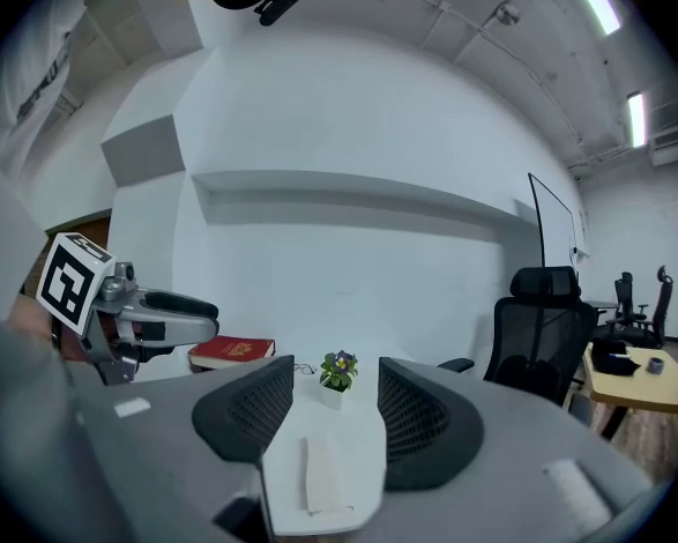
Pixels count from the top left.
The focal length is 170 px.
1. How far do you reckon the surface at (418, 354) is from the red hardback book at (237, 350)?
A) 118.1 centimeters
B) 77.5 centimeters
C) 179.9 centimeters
B
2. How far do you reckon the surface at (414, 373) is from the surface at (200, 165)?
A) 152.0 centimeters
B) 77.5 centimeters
B
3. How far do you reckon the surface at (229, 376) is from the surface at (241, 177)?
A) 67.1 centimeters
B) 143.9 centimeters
A
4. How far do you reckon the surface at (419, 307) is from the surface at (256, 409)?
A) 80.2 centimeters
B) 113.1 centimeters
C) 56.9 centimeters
A
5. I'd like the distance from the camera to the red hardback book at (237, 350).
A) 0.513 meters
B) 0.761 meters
A
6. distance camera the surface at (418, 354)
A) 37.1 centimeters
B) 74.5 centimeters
B
